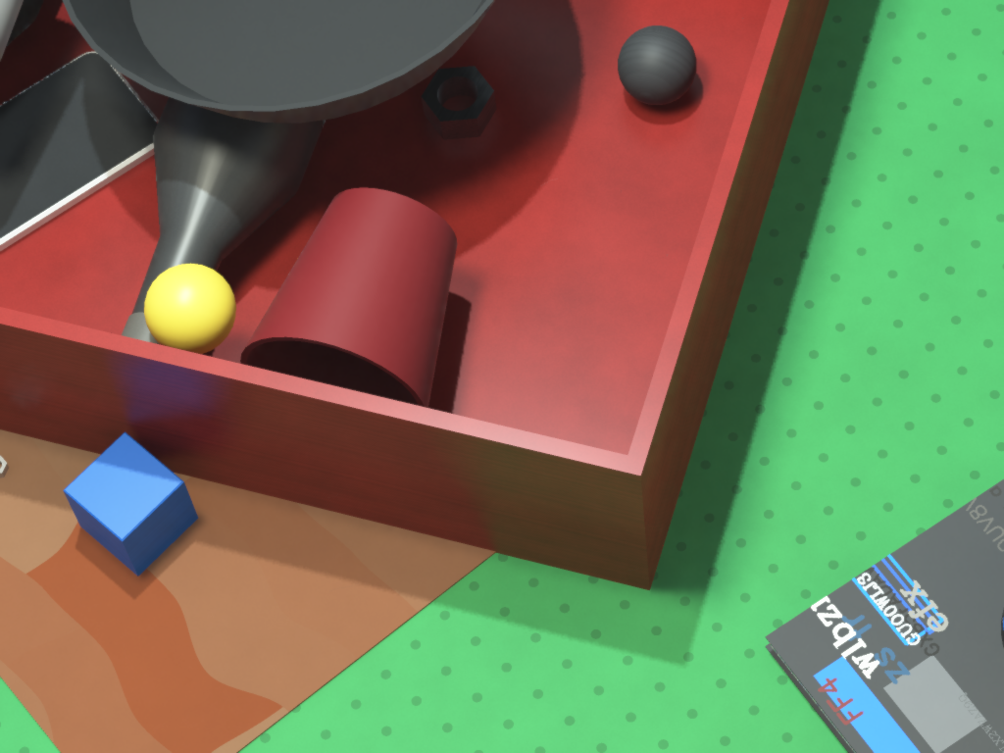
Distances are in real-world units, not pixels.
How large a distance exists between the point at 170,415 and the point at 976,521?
37.4 centimetres

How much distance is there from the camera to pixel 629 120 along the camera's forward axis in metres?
1.45

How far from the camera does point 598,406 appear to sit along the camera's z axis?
1.37 m

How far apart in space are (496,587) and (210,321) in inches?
7.15

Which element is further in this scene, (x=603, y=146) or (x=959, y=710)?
(x=603, y=146)

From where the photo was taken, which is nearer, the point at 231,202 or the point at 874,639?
the point at 874,639

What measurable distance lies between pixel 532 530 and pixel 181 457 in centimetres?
17.5

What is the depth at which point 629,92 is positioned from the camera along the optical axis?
4.701ft

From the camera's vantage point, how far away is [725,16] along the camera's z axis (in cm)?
147.1

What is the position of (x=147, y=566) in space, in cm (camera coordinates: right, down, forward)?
(-16.7, 8.9, 134.7)

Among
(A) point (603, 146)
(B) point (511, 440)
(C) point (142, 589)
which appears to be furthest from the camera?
(A) point (603, 146)

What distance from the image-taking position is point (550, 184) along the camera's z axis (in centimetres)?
143.1

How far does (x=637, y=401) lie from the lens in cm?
136.9

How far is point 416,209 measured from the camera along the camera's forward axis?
1342 mm

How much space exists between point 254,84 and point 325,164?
85mm

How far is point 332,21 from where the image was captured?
1.39 m

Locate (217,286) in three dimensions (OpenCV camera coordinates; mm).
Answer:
(-132, -41, 1322)
